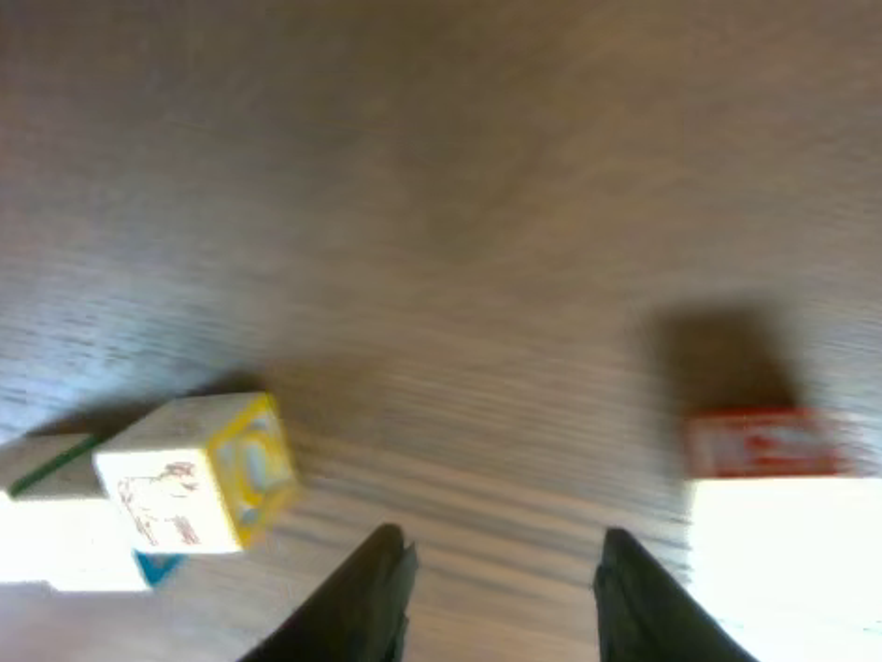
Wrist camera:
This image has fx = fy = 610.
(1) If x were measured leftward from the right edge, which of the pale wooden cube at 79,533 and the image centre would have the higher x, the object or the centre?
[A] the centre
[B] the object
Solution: B
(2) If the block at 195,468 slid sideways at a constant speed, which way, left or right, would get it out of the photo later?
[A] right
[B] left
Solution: A
